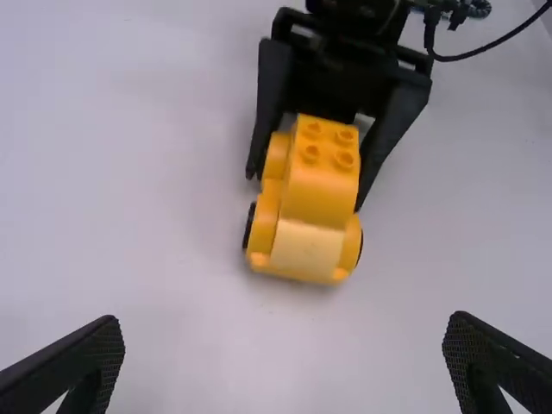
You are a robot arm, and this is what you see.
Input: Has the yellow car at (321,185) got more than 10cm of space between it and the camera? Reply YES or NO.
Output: YES
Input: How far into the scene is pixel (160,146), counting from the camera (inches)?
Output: Close to 8.9in.
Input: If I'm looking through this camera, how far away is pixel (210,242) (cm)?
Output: 19.3cm from the camera.
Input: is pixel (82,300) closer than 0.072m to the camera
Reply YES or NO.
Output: NO
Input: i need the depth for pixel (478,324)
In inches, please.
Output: Looks like 3.2in.
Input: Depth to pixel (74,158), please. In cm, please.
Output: About 21.1cm from the camera.
